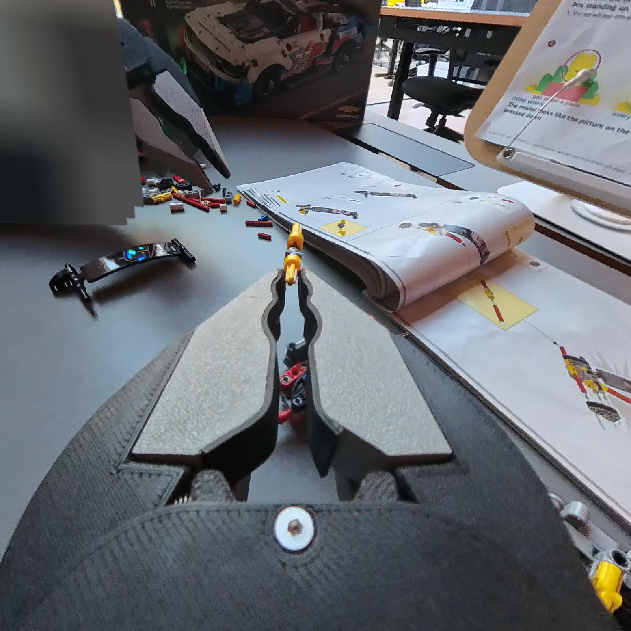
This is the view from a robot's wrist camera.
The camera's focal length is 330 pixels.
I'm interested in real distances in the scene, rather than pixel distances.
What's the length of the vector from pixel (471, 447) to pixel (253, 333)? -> 6.0 cm
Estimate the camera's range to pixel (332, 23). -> 56.6 cm
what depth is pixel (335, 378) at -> 8.3 cm
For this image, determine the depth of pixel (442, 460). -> 6.7 cm
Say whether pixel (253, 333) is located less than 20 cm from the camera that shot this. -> Yes
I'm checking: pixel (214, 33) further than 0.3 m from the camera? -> Yes
